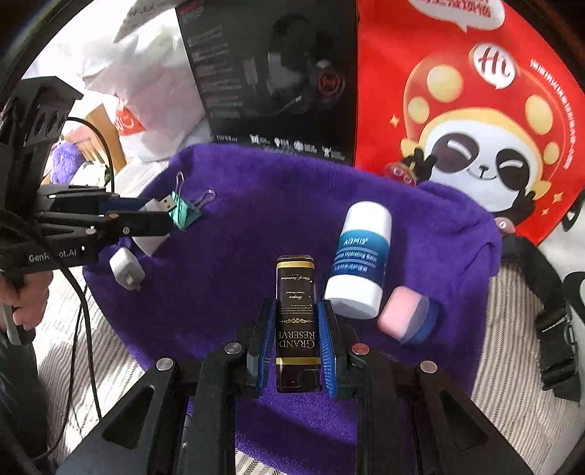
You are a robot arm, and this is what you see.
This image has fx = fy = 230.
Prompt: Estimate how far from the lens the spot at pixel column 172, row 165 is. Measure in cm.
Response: Depth: 22.7 cm.

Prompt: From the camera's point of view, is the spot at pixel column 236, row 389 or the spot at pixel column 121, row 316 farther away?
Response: The spot at pixel column 121, row 316 is deeper.

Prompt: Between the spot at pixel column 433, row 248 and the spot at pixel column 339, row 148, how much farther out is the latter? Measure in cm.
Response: It's 5.7 cm deeper.

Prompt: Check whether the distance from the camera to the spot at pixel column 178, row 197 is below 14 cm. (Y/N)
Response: N

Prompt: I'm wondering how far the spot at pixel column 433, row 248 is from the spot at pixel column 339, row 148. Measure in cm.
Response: My estimate is 13.7 cm.

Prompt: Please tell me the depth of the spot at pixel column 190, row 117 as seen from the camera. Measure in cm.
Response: Depth: 25.9 cm.

